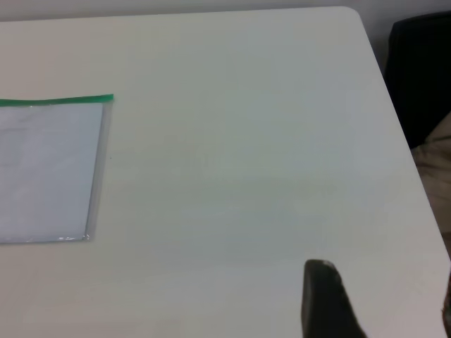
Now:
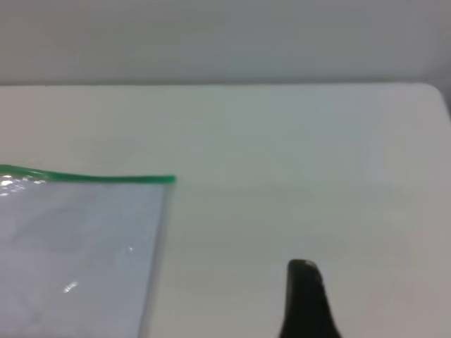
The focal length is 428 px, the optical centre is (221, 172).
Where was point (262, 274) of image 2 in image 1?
[199, 170]
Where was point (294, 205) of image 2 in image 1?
[227, 113]
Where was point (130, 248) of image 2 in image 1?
[73, 159]
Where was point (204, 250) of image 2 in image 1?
[145, 155]
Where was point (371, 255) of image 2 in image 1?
[294, 147]
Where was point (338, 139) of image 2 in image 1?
[264, 56]
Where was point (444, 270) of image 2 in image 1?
[356, 154]
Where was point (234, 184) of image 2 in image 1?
[170, 99]
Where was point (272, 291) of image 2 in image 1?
[208, 182]
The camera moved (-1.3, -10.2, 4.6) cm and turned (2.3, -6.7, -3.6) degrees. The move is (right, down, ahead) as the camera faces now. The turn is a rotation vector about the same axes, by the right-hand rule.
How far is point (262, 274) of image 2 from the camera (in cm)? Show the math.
Same point in image 1: (199, 170)
Lens distortion: small
Corrected for the turn = (199, 170) rotated by (-2.3, 6.7, 3.6) degrees = (249, 187)
Parallax in y = 187 - 274 = -87 px
Pixels from centre = 187 - 172 = 15 px
Depth = (focal length * move down - pixels from centre * move ahead) / parallax = (428 * (-10.2) - 15 * 4.6) / (-87) = (-4365.6 - 69) / (-87) = -4434.6 / (-87) = 51.0 cm
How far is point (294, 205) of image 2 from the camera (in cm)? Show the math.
Same point in image 1: (227, 113)
Lens distortion: small
Corrected for the turn = (227, 113) rotated by (-2.3, 6.7, 3.6) degrees = (280, 132)
Parallax in y = 132 - 205 = -73 px
Pixels from centre = 132 - 172 = -40 px
Depth = (focal length * move down - pixels from centre * move ahead) / parallax = (428 * (-10.2) - (-40) * 4.6) / (-73) = (-4365.6 - (-184)) / (-73) = -4181.6 / (-73) = 57.3 cm
